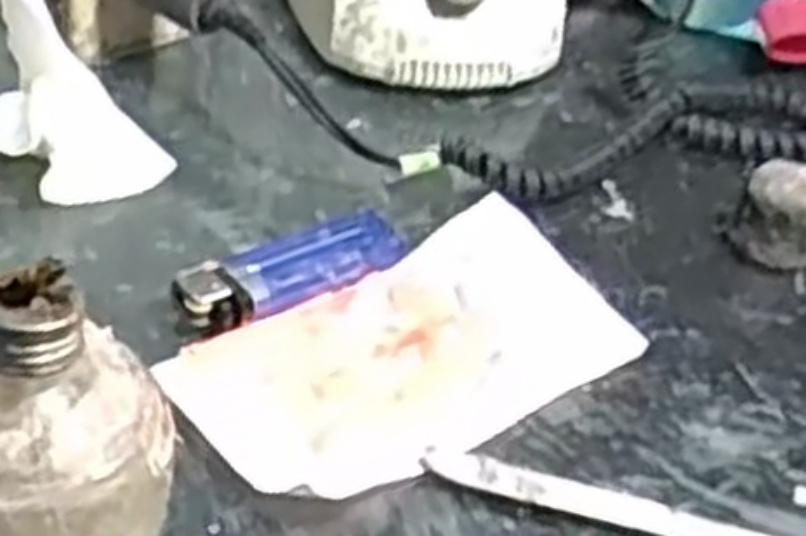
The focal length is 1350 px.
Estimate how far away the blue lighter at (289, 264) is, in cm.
43.9
